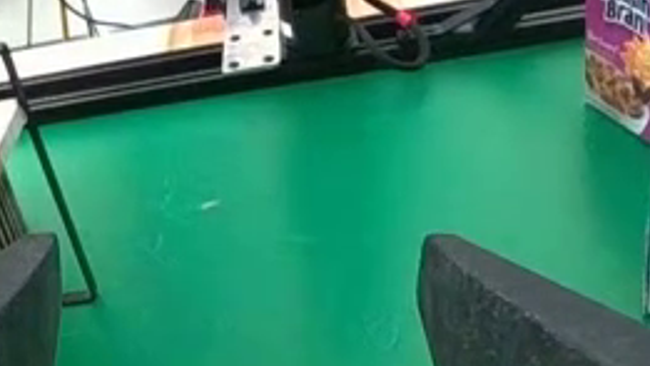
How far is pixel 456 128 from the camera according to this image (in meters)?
0.60

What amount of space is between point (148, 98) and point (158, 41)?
116 millimetres

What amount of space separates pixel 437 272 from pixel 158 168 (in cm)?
51.7

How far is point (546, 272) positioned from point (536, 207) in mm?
56

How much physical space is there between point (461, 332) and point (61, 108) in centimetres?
64.1

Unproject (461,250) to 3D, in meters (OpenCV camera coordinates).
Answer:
(0.016, 0.008, 0.105)

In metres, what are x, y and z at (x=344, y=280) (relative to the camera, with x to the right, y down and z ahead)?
(0.009, 0.056, 0.486)

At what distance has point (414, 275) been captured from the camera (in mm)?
483

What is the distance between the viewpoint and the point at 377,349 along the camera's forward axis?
1.443 ft

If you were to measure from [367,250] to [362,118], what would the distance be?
0.485 feet

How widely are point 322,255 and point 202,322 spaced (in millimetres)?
85

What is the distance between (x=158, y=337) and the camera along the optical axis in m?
0.46

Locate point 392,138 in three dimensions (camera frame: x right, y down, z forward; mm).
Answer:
(45, -33, 598)

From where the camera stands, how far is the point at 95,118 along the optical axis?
678 mm

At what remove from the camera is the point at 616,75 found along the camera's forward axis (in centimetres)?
55.9

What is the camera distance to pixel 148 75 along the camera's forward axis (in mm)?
714

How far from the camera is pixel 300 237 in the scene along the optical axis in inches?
20.46

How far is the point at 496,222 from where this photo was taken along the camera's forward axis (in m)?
0.51
